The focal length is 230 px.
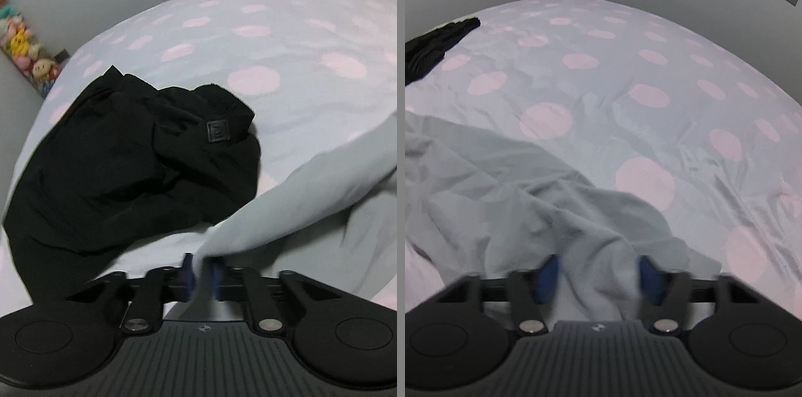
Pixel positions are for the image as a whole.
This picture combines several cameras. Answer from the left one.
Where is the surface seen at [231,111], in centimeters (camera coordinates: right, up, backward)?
(3.3, 8.9, -22.4)

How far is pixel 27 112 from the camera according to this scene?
1.190m

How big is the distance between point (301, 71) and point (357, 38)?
0.203 metres

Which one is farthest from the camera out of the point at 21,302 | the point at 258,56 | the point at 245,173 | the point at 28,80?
the point at 28,80

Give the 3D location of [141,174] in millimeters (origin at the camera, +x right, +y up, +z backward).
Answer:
(-53, 22, -208)

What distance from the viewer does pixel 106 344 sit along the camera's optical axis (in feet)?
0.160

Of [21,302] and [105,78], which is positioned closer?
[21,302]

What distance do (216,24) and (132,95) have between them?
12.47 inches

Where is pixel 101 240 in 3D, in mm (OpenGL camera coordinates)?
(-96, -41, -213)

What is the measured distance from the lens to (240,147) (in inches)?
7.90

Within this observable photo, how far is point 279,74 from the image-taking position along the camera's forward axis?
0.889 feet

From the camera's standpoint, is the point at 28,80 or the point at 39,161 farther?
the point at 28,80

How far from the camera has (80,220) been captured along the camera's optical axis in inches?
9.03

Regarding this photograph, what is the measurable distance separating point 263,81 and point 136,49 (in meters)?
0.363

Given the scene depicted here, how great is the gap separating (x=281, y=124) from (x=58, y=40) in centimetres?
179.7

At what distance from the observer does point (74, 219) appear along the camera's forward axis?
0.235 metres

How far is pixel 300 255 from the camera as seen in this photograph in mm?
153

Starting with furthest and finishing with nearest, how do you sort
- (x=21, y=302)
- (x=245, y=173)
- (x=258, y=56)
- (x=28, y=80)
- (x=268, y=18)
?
(x=28, y=80), (x=268, y=18), (x=258, y=56), (x=21, y=302), (x=245, y=173)

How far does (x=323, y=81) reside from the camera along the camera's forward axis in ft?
0.800

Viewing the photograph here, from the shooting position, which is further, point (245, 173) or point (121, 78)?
point (121, 78)

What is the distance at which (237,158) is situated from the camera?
0.651 ft

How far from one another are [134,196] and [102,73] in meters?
0.411

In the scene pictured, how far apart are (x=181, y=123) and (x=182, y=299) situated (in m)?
0.177
